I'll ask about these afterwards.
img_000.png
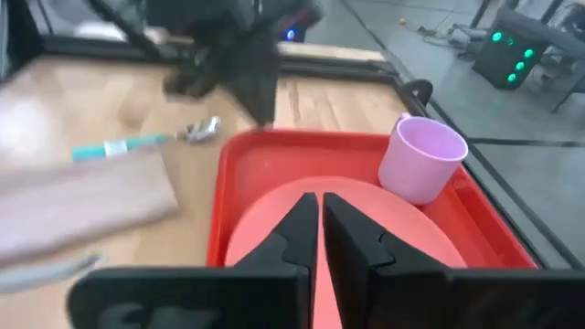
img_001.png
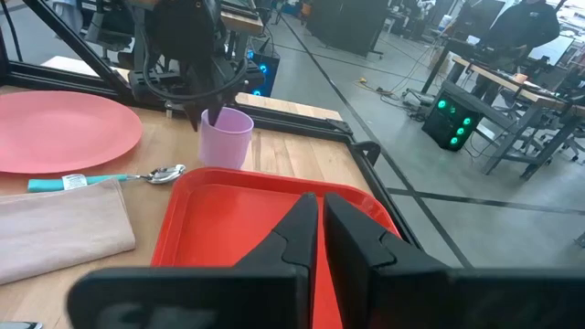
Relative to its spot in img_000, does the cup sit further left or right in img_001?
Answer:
left
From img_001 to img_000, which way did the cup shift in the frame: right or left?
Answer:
right
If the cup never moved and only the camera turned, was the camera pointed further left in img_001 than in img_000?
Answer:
no
